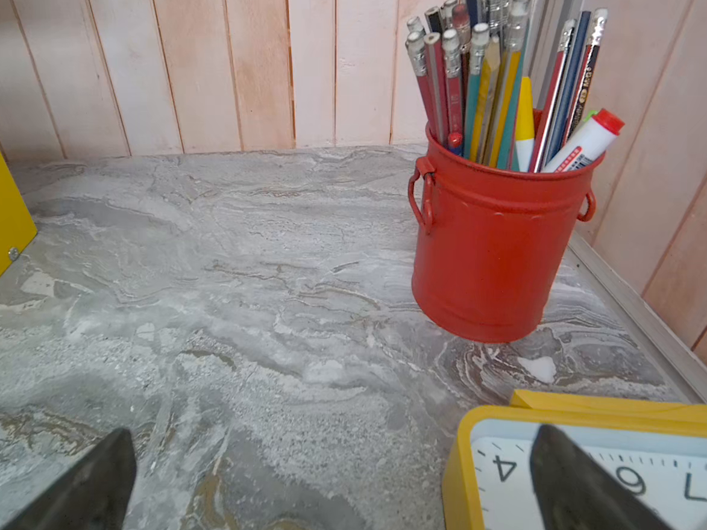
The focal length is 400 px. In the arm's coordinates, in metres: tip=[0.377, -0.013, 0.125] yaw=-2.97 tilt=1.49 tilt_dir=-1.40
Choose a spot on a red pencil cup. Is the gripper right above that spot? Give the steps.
Red pencil cup: pixel (493, 217)
Spot straight below the gripper: below the picture
Offset right in the picture ≈ 0.083 m
Offset up in the picture ≈ 0.135 m
Picture right, in the arm's axes = (cos(yaw), sin(yaw)) = (cos(-2.97), sin(-2.97)) = (-0.985, -0.171)
Picture up, in the arm's axes = (-sin(yaw), cos(yaw)) = (0.171, -0.985)
Move = offset right × picture right + offset up × picture up = 0.083 × (-0.985, -0.171) + 0.135 × (0.171, -0.985) = (-0.059, -0.147) m
Goal = tip + move = (0.377, -0.013) + (-0.059, -0.147) = (0.318, -0.160) m
Distance to move = √((-0.059)² + (-0.147)²) = 0.158 m
Lined up (within 0.02 m)? 0.158 ≥ 0.02, so no
